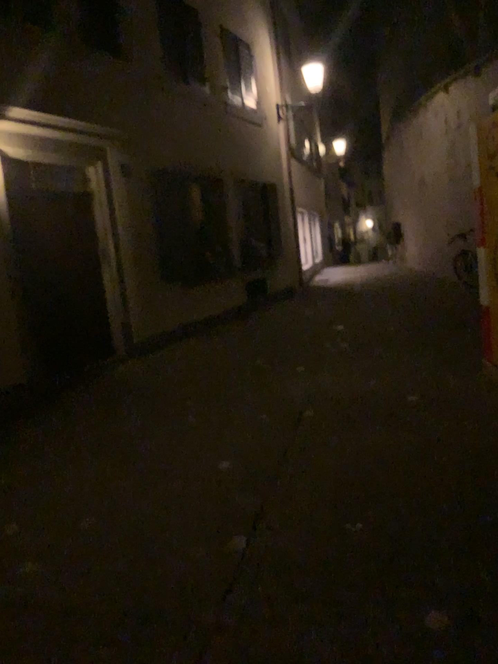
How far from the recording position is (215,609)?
2289mm

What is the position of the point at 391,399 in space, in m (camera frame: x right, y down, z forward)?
(1.17, 0.61, 4.54)

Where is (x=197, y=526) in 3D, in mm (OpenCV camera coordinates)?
(-266, 1061, 2939)

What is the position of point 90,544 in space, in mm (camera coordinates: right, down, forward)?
(-801, 1122, 2854)

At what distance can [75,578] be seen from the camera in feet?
8.49

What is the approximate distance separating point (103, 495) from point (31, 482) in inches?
21.8

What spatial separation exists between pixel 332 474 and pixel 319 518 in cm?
52

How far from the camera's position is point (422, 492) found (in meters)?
2.98

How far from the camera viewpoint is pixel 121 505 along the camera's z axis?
3.22 metres

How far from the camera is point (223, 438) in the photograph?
3969 mm

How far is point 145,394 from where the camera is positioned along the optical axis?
4.95m

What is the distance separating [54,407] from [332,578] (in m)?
3.11

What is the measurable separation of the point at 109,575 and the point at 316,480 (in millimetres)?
1313

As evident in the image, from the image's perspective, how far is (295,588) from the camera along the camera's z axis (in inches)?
91.6

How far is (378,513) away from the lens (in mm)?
2838

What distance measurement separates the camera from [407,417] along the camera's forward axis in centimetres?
410

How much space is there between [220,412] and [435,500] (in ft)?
6.49
